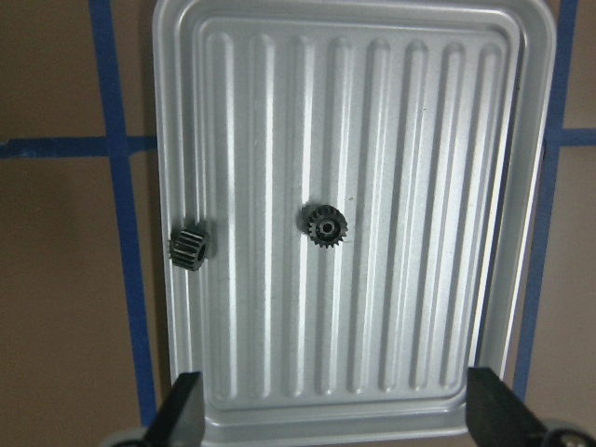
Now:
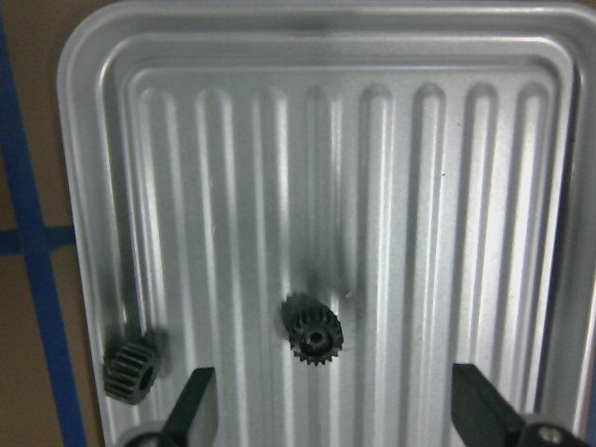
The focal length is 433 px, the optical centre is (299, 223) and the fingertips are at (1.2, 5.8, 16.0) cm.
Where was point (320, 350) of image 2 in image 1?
[330, 237]
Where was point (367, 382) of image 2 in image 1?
[362, 268]
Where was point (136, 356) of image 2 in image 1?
[193, 238]
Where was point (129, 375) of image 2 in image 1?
[190, 251]
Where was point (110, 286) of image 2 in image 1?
[176, 183]
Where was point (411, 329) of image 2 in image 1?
[396, 227]
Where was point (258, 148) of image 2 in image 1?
[291, 82]
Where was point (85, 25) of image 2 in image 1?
out of view
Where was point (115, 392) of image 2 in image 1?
[180, 263]
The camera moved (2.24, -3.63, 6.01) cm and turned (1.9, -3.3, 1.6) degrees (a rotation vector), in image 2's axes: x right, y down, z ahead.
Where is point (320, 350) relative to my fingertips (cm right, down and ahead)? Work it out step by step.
Match in image 1: (330, 237)
Lens distortion: small
Without the rotation = (330, 237) rotated by (-1.9, 3.3, -1.6) degrees = (356, 250)
Parallax in y = 250 - 350 = -100 px
Pixels from centre = 250 - 223 = 27 px
Depth = (focal length · move down - pixels from centre · move ahead) / parallax = (433 · (-3.63) - 27 · 6.01) / (-100) = (-1571.79 - 162.27) / (-100) = -1734.06 / (-100) = 17.3 cm
Right of the camera = (x - centre x) · depth / focal length = (320 - 299) · 17.3 / 433 = 0.8 cm
Down from the camera = (y - centre y) · depth / focal length = (350 - 223) · 17.3 / 433 = 5.1 cm
Offset = (right, down, depth) - fingertips = (0.8, 5.1, 17.3) - (1.2, 5.8, 16.0) = (-0.4, -0.7, 1.3) cm
Is that point where the fingertips would close? maybe
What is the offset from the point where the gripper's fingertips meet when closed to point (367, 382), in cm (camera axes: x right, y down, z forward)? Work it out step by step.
Match in image 1: (362, 268)
Lens distortion: small
Without the rotation = (362, 268) rotated by (-1.9, 3.3, -1.6) degrees = (389, 281)
Parallax in y = 281 - 382 = -101 px
Pixels from centre = 281 - 223 = 58 px
Depth = (focal length · move down - pixels from centre · move ahead) / parallax = (433 · (-3.63) - 58 · 6.01) / (-101) = (-1571.79 - 348.58) / (-101) = -1920.37 / (-101) = 19.0 cm
Right of the camera = (x - centre x) · depth / focal length = (367 - 299) · 19.0 / 433 = 3.0 cm
Down from the camera = (y - centre y) · depth / focal length = (382 - 223) · 19.0 / 433 = 7.0 cm
Offset = (right, down, depth) - fingertips = (3.0, 7.0, 19.0) - (1.2, 5.8, 16.0) = (1.8, 1.2, 3.0) cm
Is that point where the fingertips would close? no
